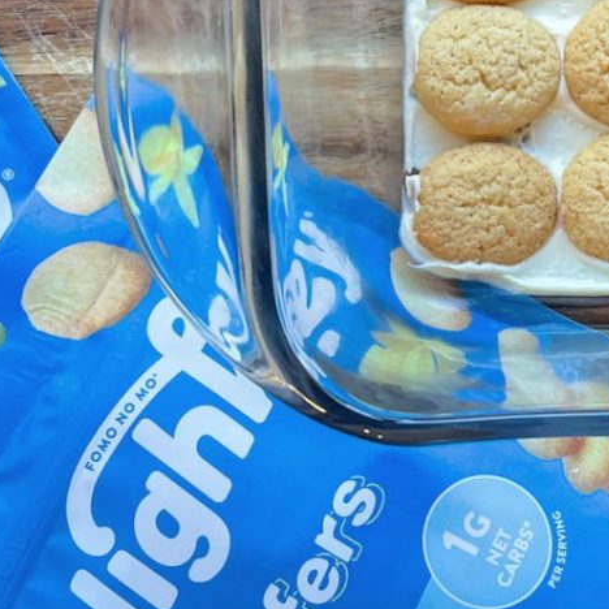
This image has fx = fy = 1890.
Tell me the width of the "1g net carbs" badge seen at (488, 543) in the real world. Give it in centimetres. Digits only.

2.7

